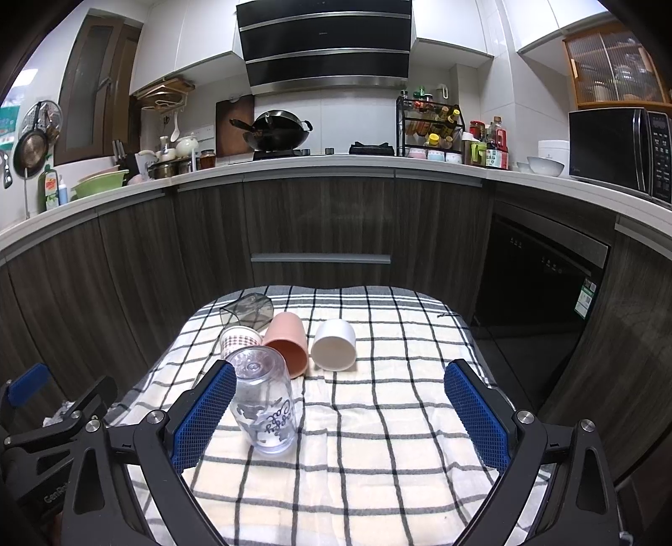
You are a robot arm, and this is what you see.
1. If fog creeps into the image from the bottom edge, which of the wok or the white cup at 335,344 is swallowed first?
The white cup
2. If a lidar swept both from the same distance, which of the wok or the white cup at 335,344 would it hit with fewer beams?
The white cup
